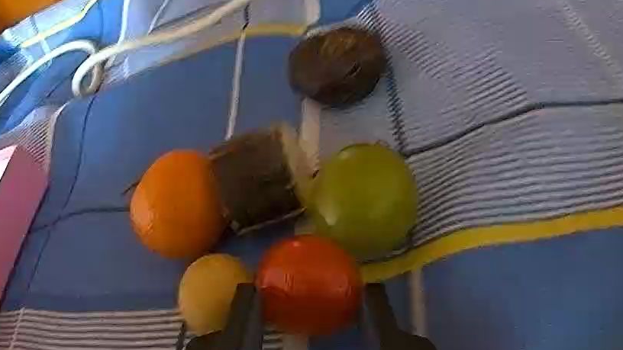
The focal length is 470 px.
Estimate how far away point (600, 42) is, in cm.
16.3
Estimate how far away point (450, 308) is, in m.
0.120
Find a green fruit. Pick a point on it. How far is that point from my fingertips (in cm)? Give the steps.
Where the fingertips would meet: at (311, 299), depth: about 12.9 cm
Green fruit: at (363, 194), depth: about 13.0 cm
Forward = object depth - fingertip depth = 13.0 - 12.9 = 0.1 cm
Right of the fingertips: about 1.4 cm
Down from the fingertips: about -3.0 cm
Distance = sqrt(forward^2 + right^2 + down^2) = sqrt(0.1^2 + 1.4^2 + (-3.0)^2) = 3.3 cm
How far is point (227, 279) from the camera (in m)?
0.135
